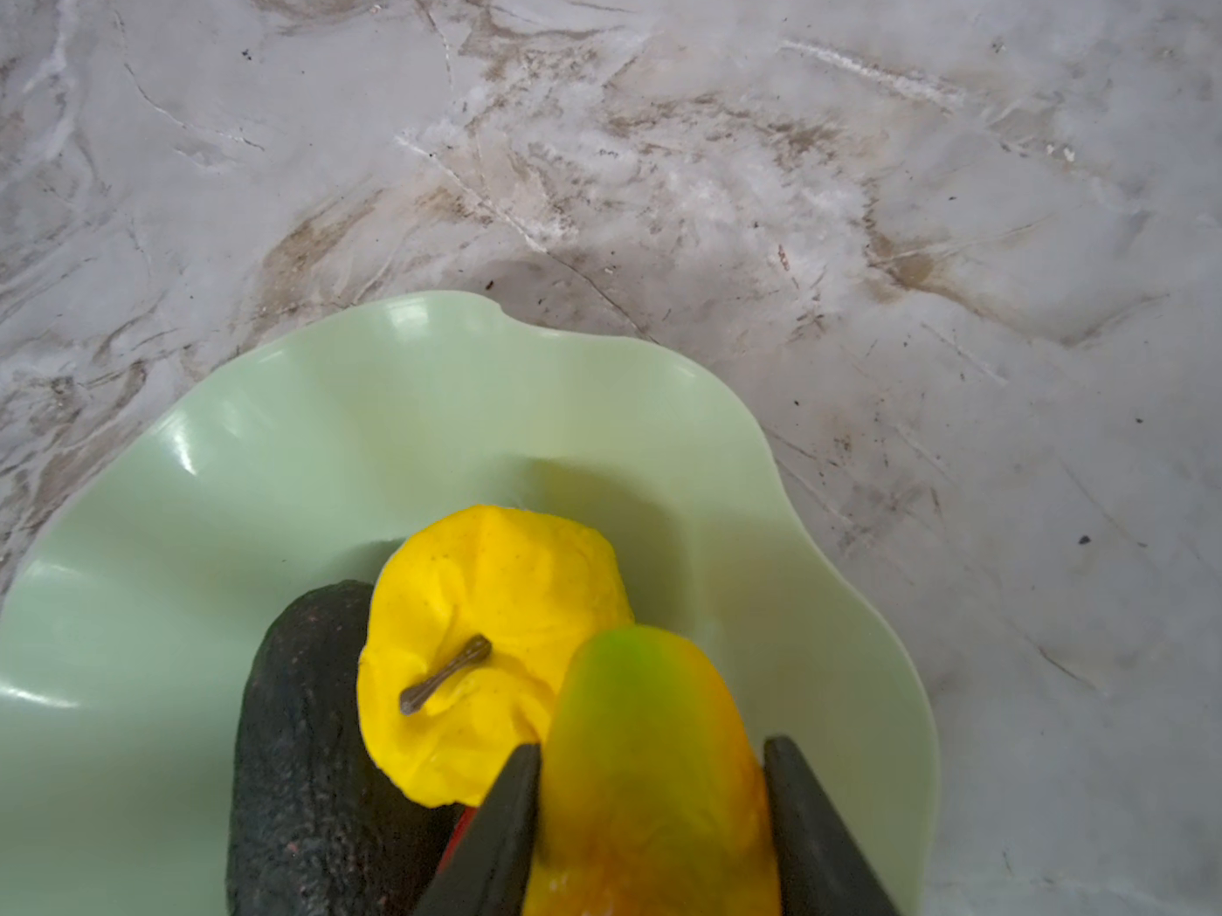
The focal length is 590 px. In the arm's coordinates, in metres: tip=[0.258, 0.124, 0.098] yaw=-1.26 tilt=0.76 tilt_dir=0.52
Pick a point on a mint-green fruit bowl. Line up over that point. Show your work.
Mint-green fruit bowl: at (417, 409)
Spot straight below the gripper: (646, 771)
Error right in the image ≈ -0.069 m
Error up in the image ≈ 0.073 m
Image right, in the arm's axes = (cos(yaw), sin(yaw)) = (cos(-1.26), sin(-1.26)) = (0.306, -0.952)
Image up, in the arm's axes = (-sin(yaw), cos(yaw)) = (0.952, 0.306)
Move = error right × image right + error up × image up = -0.069 × (0.306, -0.952) + 0.073 × (0.952, 0.306) = (0.048, 0.088) m
Target = tip + move = (0.258, 0.124) + (0.048, 0.088) = (0.306, 0.212) m
Length of the move = √(0.048² + 0.088²) = 0.100 m
Lined up before moving (within 0.02 m)? 0.100 ≥ 0.02, so no
